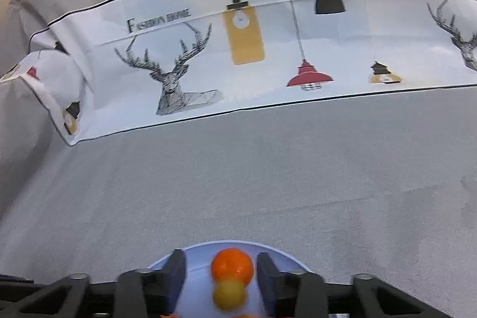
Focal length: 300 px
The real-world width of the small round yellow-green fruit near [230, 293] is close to 0.029m.
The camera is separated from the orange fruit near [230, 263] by 0.254m.
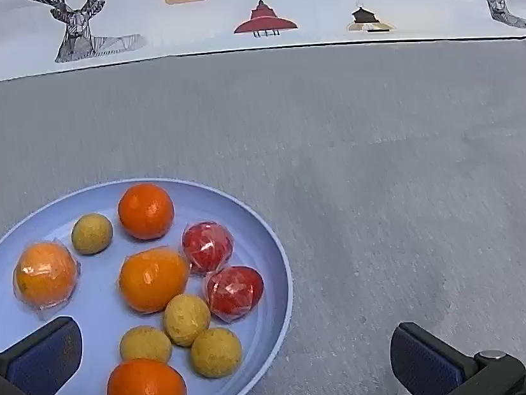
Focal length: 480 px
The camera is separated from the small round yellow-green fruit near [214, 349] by 0.235m.
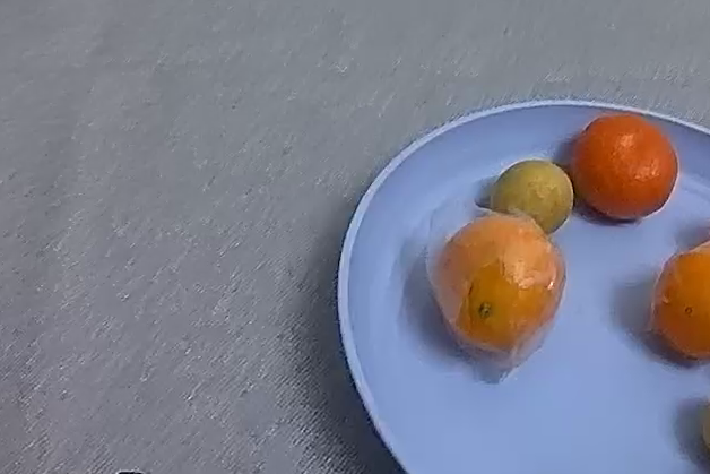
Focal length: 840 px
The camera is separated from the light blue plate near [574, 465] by 0.237m.
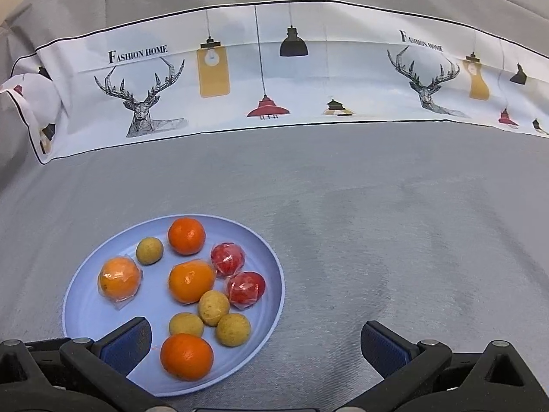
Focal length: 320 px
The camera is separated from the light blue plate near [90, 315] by 0.271m.
